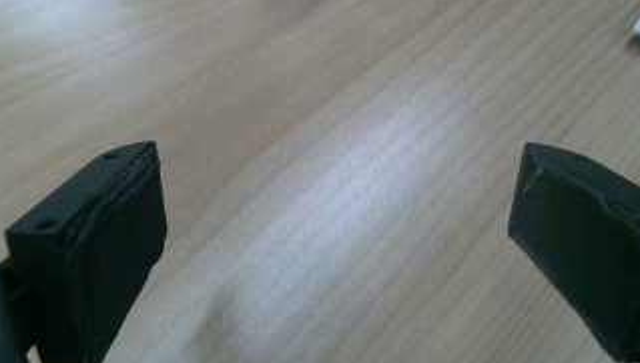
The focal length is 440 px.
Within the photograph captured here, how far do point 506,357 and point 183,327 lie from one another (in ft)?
0.316

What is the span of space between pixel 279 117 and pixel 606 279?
0.401ft

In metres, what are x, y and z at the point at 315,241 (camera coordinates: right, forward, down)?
(-0.001, 0.145, 0.020)

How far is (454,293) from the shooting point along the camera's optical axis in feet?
0.454

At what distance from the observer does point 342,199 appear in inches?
6.02

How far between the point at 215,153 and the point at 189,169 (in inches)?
0.44

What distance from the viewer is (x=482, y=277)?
0.141 metres

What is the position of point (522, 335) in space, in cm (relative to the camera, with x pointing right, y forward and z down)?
(6.1, 13.3, 4.7)

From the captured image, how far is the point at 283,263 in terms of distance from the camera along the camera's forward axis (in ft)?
0.464

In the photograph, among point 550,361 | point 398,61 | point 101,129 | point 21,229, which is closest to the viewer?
point 21,229

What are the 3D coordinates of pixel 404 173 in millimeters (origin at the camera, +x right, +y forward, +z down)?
(30, 158, -3)

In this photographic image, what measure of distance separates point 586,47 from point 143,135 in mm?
191

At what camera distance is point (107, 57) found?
18.1cm

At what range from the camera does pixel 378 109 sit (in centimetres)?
17.2

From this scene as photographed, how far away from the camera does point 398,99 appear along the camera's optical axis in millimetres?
175

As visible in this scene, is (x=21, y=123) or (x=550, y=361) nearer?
(x=550, y=361)

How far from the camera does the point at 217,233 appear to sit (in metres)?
0.146

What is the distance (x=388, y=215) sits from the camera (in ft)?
0.493

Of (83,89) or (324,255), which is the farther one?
(83,89)

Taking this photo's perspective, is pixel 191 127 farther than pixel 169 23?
No

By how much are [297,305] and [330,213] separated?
3.3 cm

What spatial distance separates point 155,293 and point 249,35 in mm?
115

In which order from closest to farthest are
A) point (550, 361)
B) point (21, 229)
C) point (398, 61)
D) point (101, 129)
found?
point (21, 229)
point (550, 361)
point (101, 129)
point (398, 61)
